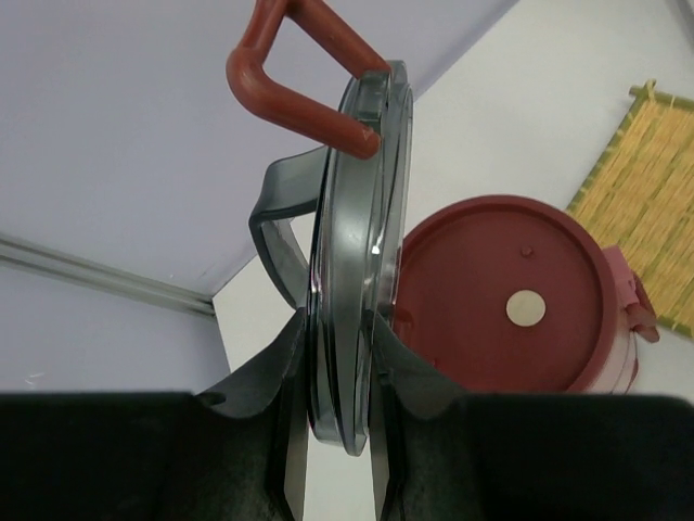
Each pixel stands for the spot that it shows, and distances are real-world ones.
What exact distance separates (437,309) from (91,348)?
522 millimetres

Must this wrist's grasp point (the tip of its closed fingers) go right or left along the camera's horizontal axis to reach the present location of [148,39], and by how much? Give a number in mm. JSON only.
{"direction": "left", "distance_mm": 221}

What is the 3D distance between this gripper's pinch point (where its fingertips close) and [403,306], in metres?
0.14

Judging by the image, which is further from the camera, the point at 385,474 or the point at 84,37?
the point at 84,37

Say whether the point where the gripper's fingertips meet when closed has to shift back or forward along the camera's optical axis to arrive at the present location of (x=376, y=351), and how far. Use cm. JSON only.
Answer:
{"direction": "back", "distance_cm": 4.5}

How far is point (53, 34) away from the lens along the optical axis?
0.43 meters

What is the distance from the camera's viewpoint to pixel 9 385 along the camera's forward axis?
0.47 m

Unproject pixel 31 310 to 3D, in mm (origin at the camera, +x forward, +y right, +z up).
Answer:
(549, -416, -61)

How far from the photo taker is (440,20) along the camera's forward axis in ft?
1.92

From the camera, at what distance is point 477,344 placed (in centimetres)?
25.0

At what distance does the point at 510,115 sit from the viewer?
0.54 m

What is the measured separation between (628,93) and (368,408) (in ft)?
1.69

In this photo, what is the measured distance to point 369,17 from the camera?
54.5 cm

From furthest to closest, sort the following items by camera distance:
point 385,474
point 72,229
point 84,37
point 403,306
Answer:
point 72,229 → point 84,37 → point 403,306 → point 385,474

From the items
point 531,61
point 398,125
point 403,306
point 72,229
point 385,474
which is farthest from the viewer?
point 72,229

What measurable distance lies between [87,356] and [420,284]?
50.5 centimetres

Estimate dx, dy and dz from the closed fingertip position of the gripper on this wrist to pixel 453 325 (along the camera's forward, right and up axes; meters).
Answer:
(0.114, 0.067, -0.018)

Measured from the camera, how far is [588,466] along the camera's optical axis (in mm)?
31

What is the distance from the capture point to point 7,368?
0.48 m

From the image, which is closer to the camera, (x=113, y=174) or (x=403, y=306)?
(x=403, y=306)

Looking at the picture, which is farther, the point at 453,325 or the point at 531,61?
the point at 531,61

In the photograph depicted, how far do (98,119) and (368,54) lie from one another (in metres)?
0.52

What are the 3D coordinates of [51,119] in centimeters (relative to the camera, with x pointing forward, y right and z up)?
(48.2, -34.3, 16.7)

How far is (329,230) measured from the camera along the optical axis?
3.85 inches

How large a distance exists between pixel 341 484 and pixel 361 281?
50.3 centimetres

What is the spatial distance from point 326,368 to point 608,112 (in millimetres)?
509

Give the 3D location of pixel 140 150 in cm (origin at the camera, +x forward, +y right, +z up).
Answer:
(55.2, -27.4, 15.0)
